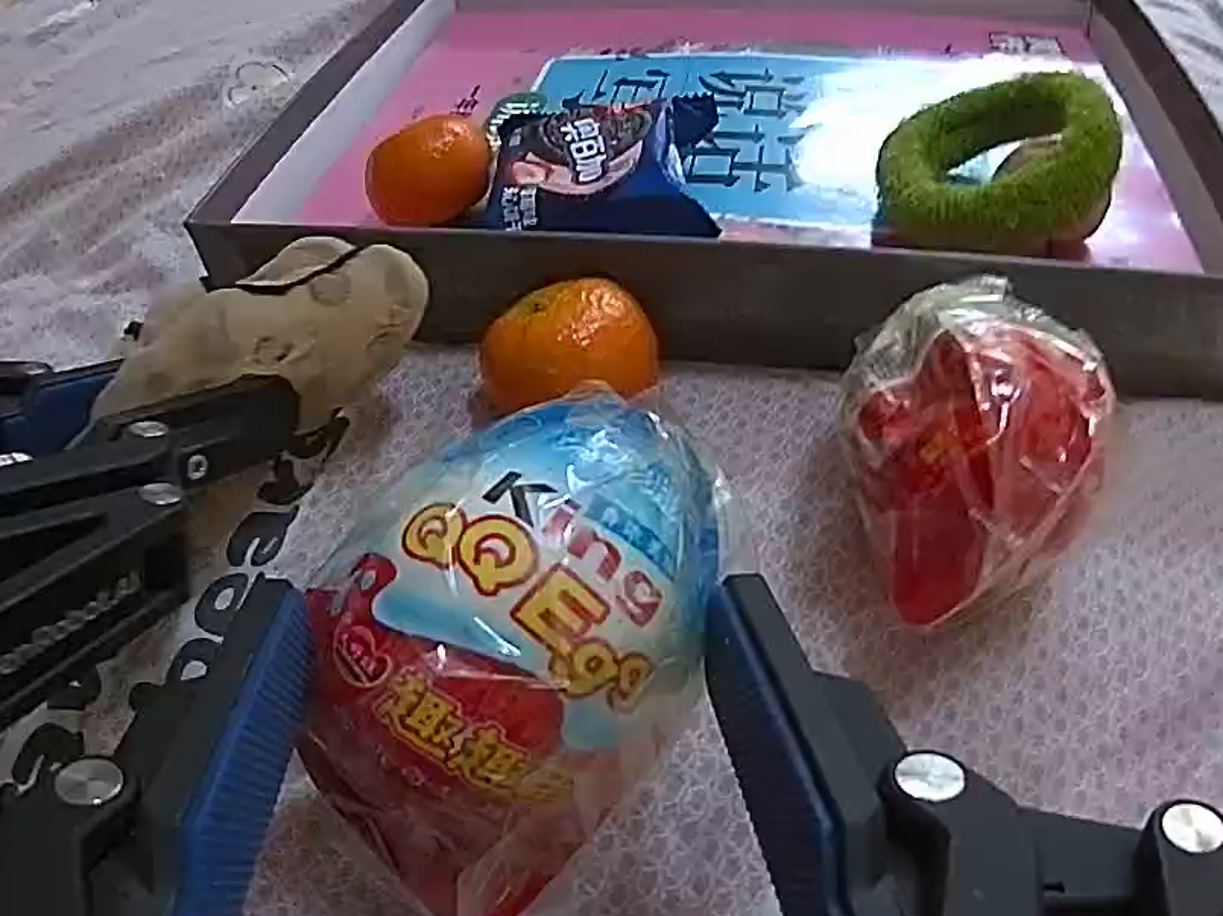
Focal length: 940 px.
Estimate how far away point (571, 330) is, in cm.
20.4
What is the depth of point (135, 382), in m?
0.188
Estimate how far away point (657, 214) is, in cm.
23.5
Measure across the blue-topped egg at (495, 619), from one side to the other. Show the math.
True size ≈ 5.1 cm
Opposite edges: (370, 507), (657, 763)
Apparent size = √((657 - 370)² + (763 - 507)²) = 385 px
